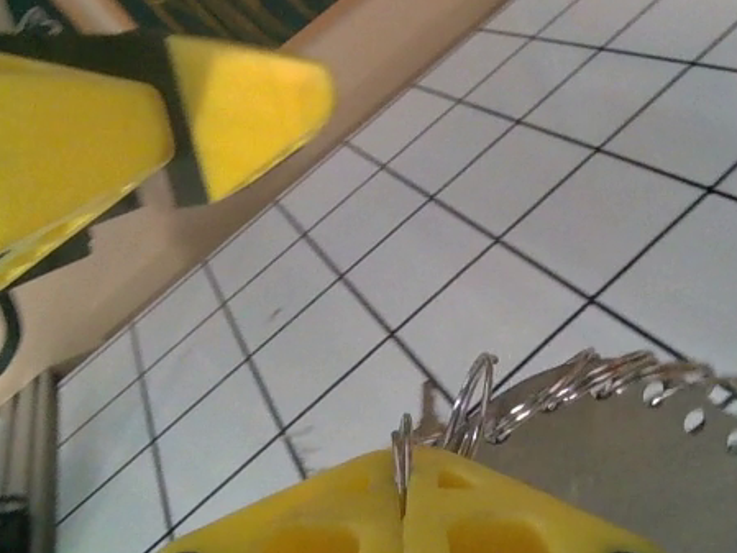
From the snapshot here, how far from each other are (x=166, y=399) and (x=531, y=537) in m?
0.531

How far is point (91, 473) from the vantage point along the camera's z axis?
0.551 m

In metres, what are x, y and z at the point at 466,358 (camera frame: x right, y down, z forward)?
(0.061, 0.050, 0.402)

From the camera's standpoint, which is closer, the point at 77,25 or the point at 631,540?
the point at 631,540

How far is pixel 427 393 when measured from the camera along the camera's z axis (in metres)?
0.401

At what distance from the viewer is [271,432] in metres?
0.458

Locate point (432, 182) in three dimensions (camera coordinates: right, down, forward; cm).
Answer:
(5.6, -8.1, 55.8)

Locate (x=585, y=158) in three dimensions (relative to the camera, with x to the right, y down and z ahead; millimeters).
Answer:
(159, -87, 466)

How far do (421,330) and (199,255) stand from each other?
377 mm

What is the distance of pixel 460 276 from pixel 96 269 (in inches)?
17.66

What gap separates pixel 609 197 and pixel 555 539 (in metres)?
0.391

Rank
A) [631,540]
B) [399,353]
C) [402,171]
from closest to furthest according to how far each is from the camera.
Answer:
1. [631,540]
2. [399,353]
3. [402,171]

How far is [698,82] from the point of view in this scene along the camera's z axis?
44.9cm

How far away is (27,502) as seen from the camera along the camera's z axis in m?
0.562

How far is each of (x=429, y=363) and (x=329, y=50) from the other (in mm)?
443

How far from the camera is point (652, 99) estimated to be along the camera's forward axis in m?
0.466

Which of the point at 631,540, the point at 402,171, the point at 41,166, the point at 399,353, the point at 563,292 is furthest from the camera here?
the point at 402,171

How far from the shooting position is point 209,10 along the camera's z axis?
0.661m

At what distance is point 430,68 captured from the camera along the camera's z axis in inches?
28.39

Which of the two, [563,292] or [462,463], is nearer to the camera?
[462,463]

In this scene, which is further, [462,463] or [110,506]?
[110,506]

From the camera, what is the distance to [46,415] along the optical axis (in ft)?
2.163

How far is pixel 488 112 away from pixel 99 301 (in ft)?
1.548
